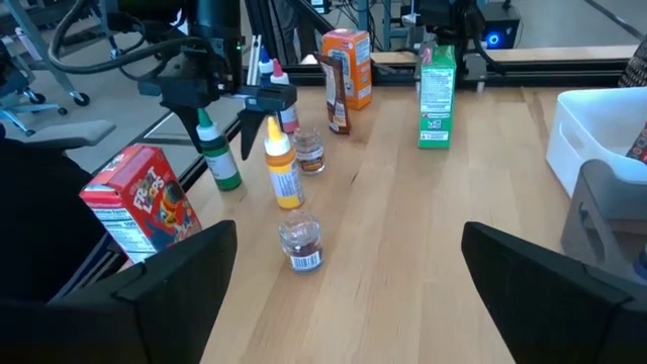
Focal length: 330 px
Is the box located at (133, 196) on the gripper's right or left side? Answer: Left.
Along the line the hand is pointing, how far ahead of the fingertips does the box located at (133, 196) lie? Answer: 17.3 centimetres from the fingertips.
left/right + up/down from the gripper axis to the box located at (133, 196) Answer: The gripper should go 18.0 centimetres to the left and 6.2 centimetres down.
